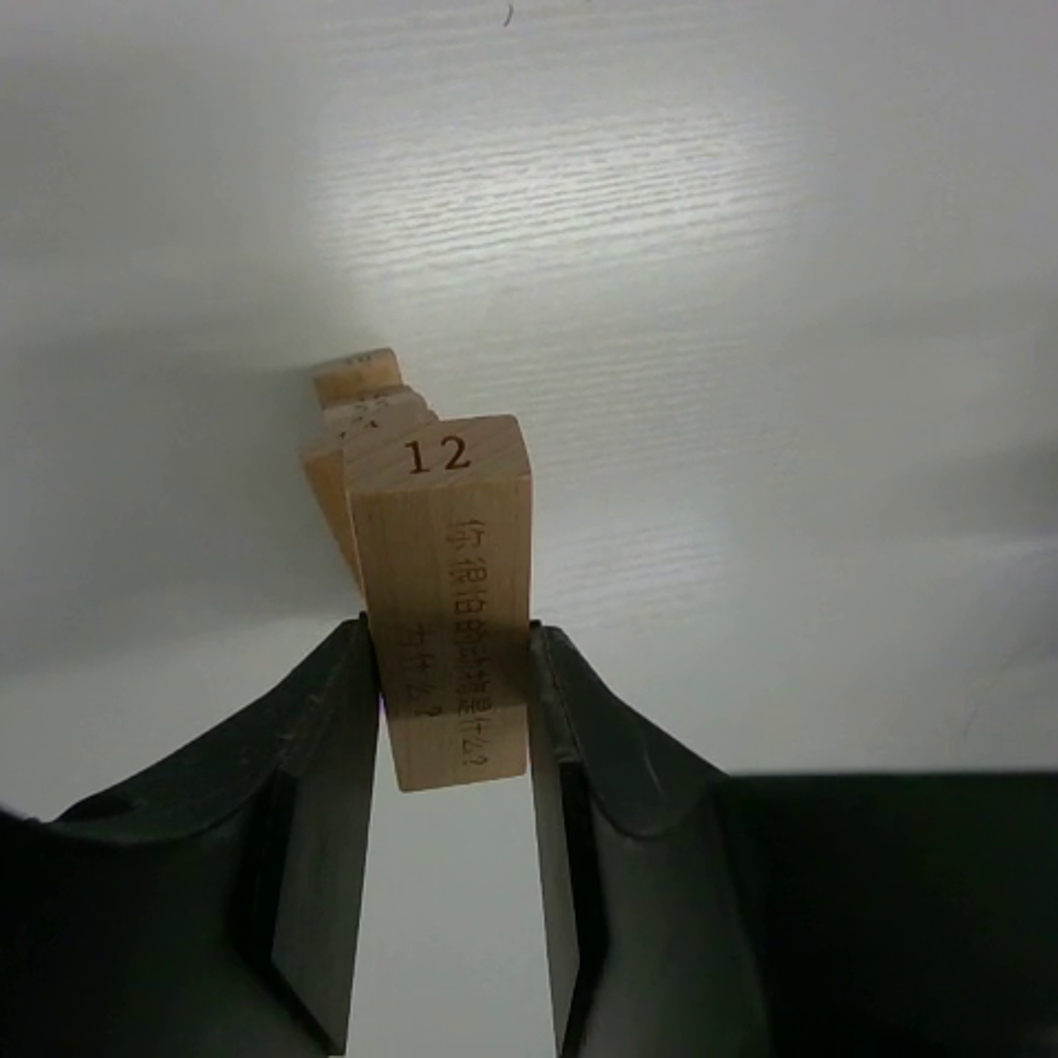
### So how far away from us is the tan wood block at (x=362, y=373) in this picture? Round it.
Depth: 25 centimeters.

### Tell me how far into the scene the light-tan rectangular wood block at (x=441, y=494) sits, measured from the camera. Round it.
Estimated at 12 centimeters.

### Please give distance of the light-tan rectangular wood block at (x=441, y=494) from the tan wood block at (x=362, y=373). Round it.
About 14 centimeters apart.

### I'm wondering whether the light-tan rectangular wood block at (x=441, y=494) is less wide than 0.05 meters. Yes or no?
Yes

